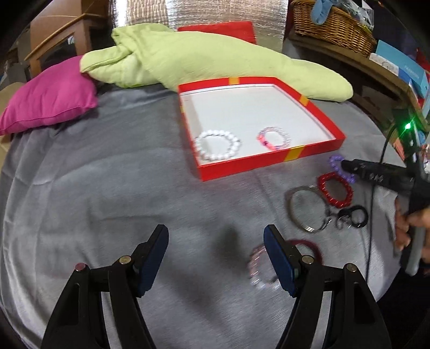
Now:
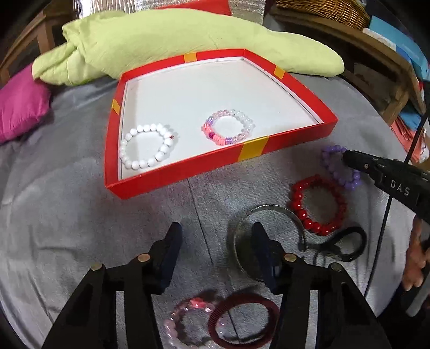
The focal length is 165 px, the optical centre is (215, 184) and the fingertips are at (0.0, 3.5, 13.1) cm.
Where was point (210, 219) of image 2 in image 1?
[273, 193]
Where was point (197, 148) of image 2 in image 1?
[256, 150]
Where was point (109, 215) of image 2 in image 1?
[196, 189]
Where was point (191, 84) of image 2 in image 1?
[240, 104]
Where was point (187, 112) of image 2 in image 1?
[243, 125]
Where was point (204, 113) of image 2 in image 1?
[255, 127]
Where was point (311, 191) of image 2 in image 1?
[329, 181]
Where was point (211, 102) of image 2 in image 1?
[259, 120]
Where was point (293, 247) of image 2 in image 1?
[322, 214]
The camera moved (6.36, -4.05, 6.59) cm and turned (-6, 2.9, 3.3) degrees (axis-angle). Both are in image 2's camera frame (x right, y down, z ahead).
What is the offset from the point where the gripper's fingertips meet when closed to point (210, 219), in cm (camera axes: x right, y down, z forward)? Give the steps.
Same point in image 1: (273, 193)
Lens distortion: small
With the camera's turn undone = (273, 193) rotated by (6, -2.9, -3.3) degrees = (264, 173)
Disparity in x = 264 - 210 = 54 px
Pixels from centre = 264 - 215 = 49 px
Depth = (focal length · move right - pixels from centre · move ahead) / disparity = (165 · 6.36 - 49 · 6.59) / 54 = (1049.4 - 322.91) / 54 = 726.49 / 54 = 13.5 cm
Right of the camera = (x - centre x) · depth / focal length = (210 - 215) · 13.5 / 165 = -0.4 cm
Down from the camera = (y - centre y) · depth / focal length = (219 - 184) · 13.5 / 165 = 2.9 cm
From the fingertips = (right, down, depth) - fingertips = (-0.4, 2.9, 13.5) - (0.0, 3.5, 13.1) = (-0.4, -0.6, 0.4) cm
Between the fingers? maybe
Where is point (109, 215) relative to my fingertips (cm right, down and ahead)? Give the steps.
Same point in image 1: (196, 189)
Lens distortion: too large to triangulate
Depth by eye ≈ 12.6 cm
Right of the camera ≈ -9.6 cm
Down from the camera ≈ 2.8 cm
From the fingertips = (right, down, depth) - fingertips = (-9.6, 2.8, 12.6) - (0.0, 3.5, 13.1) = (-9.6, -0.7, -0.5) cm
Between the fingers? no
